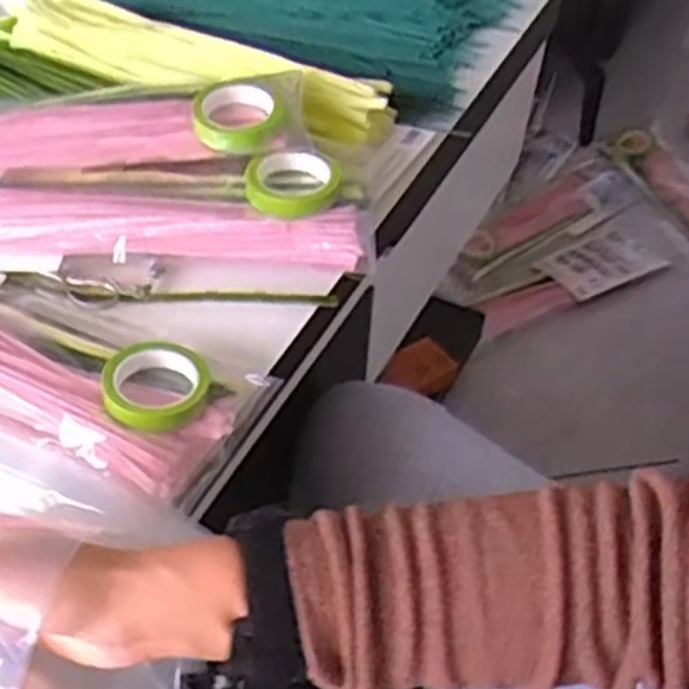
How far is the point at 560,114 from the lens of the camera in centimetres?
165.1

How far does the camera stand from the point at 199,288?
574mm

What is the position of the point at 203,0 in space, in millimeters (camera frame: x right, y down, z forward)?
(-125, -299, 821)

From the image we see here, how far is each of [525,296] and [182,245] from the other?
87.6 cm

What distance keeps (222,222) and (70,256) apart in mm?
101

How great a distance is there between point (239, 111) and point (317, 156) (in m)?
0.066

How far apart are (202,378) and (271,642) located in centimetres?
20.2

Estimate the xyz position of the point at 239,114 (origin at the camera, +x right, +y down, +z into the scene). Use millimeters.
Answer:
(-72, -153, 626)

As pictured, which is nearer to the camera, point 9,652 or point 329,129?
point 9,652

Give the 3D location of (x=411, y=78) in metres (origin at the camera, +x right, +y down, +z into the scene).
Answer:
(0.051, -0.209, 0.760)

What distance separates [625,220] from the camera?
4.947ft

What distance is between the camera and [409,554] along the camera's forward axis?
351 millimetres

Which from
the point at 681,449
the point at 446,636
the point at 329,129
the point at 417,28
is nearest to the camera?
the point at 446,636

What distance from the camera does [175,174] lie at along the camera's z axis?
23.66 inches

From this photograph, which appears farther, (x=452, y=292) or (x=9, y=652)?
(x=452, y=292)

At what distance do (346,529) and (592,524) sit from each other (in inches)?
3.72

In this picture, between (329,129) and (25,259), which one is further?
(329,129)

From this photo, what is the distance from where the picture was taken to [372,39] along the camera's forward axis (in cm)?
77.8

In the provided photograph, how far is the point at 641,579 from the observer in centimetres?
35.1

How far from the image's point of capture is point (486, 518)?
363 millimetres

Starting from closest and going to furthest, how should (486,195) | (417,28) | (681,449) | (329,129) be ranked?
(329,129), (417,28), (681,449), (486,195)

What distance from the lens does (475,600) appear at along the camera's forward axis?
34.6cm

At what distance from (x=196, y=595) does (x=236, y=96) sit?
1.267ft
